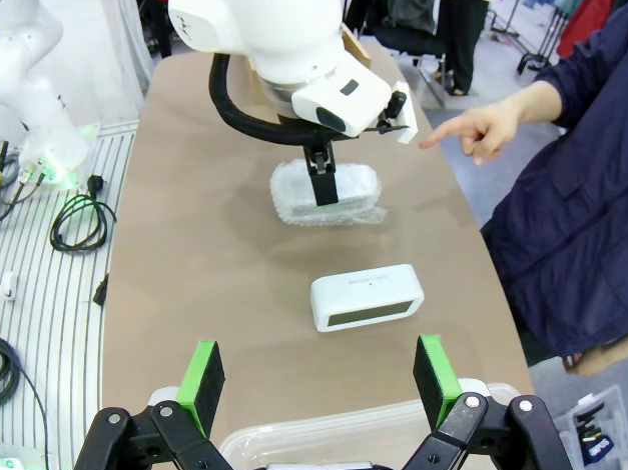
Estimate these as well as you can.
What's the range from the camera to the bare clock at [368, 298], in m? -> 0.420
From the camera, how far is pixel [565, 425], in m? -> 1.098
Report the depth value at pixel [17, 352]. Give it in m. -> 0.525
